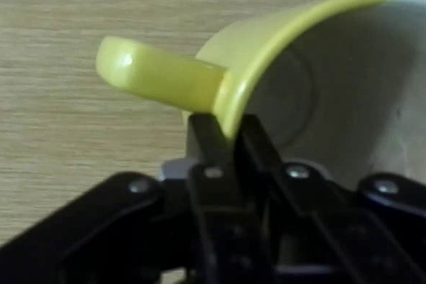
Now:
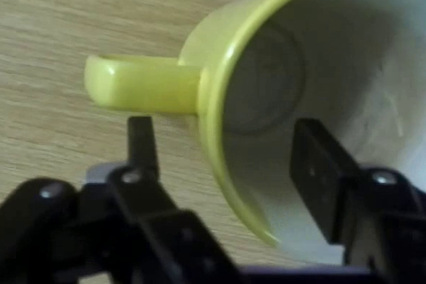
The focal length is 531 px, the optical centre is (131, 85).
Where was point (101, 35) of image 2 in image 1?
[189, 51]
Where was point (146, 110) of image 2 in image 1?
moved
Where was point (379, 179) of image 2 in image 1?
on the gripper
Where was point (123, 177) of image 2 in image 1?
on the gripper
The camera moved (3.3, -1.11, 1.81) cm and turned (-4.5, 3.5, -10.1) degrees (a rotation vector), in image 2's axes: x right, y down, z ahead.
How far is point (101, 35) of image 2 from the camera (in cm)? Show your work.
In image 1: (189, 51)
Lens distortion: small
With the camera's turn undone = (189, 51) rotated by (4.5, -3.5, 10.1) degrees = (166, 17)
Parallax in x = 166 - 101 = 65 px
Pixels from centre = 166 - 131 = 35 px
Depth = (focal length * move right - pixels from centre * move ahead) / parallax = (531 * 3.3 - 35 * 1.81) / 65 = (1752.3 - 63.35) / 65 = 1688.95 / 65 = 26.0 cm
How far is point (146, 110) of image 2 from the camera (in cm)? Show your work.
In image 1: it moved, so can't triangulate
Depth: about 17.9 cm
